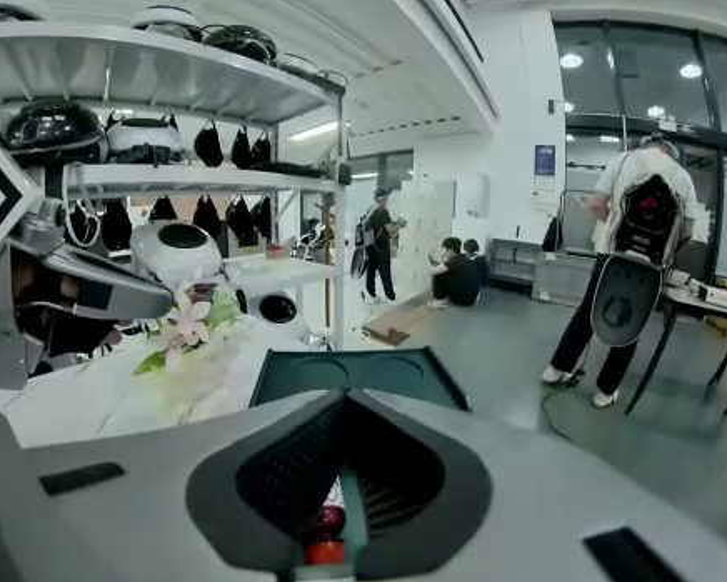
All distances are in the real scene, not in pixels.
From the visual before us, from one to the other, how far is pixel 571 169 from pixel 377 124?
327.2 cm

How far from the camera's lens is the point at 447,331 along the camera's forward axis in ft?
7.60

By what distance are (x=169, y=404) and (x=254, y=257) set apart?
3.996ft

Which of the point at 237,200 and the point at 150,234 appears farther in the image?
the point at 237,200

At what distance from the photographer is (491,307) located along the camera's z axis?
285.1cm

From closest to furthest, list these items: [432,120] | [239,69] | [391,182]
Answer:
[239,69] → [432,120] → [391,182]

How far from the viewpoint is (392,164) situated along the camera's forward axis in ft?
15.44

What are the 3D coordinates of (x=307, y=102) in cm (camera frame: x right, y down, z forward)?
(-26.3, -91.0, 101.4)

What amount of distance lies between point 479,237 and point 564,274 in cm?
129.5

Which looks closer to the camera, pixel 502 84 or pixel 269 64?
pixel 269 64

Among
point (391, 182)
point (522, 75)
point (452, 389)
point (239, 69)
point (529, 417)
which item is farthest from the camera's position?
point (391, 182)

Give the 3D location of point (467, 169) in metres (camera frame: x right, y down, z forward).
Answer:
(1.689, -1.917, 3.631)

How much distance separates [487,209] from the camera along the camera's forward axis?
357.8 cm

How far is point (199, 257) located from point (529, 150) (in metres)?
4.19

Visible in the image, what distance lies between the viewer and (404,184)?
3936 millimetres

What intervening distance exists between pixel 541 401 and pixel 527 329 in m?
1.12

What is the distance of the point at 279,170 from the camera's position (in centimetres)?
90.6

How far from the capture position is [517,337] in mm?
2132

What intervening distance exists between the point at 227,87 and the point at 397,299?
3.24 m

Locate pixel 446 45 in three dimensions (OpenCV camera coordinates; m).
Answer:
(0.746, -2.071, 1.555)

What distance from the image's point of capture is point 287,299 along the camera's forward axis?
1251 millimetres

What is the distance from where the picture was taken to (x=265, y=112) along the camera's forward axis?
3.698ft

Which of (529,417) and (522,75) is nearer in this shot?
(529,417)
